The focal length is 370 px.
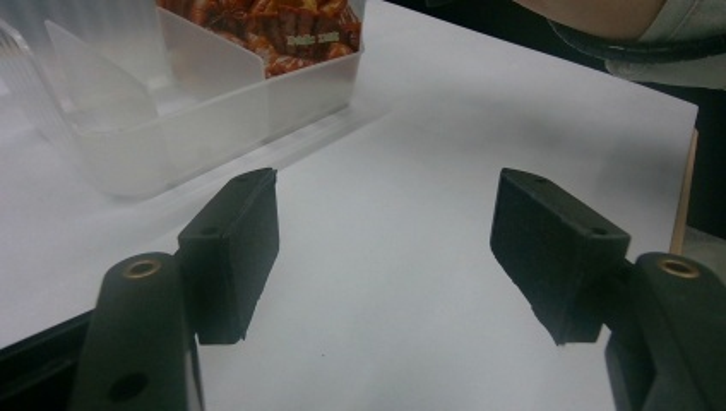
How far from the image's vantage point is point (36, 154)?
0.786 feet

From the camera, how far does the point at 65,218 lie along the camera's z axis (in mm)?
204

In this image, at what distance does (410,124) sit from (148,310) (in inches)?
11.86

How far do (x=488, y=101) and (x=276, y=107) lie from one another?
24.5 centimetres

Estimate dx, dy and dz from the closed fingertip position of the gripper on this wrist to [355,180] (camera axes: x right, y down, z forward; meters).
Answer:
(-0.010, -0.013, 0.157)

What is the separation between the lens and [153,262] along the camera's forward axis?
0.073 m

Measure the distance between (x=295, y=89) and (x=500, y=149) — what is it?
0.183m

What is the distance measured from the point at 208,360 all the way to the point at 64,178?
159 millimetres

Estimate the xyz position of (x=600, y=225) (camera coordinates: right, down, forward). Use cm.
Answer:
(4.9, 0.4, 7.6)

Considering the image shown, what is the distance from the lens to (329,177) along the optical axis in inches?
10.34

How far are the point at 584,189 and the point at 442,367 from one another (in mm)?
209

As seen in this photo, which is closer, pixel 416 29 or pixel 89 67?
pixel 89 67

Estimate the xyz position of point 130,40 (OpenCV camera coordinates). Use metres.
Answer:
(-0.180, -0.129, 0.286)

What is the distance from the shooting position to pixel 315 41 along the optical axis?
0.310 m

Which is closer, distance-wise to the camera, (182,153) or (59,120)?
(59,120)

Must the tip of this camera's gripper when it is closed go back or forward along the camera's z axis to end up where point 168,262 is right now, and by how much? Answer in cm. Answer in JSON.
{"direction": "back", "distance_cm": 3.5}

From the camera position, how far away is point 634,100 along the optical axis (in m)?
0.465

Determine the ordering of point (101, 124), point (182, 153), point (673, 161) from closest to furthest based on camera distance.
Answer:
point (182, 153)
point (101, 124)
point (673, 161)

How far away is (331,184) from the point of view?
25.7 cm

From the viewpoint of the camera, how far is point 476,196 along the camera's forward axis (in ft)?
0.885

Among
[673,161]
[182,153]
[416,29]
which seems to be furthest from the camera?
[416,29]

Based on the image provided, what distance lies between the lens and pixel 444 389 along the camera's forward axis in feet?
0.529

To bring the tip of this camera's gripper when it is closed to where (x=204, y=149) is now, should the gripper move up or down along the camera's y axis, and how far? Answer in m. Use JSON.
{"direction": "up", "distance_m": 0.030}

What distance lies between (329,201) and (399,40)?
0.360 meters

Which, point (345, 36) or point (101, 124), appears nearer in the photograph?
point (101, 124)

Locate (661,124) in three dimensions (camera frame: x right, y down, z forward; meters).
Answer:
(0.341, -0.093, 0.421)

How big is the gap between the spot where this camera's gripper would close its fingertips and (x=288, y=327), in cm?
9.8
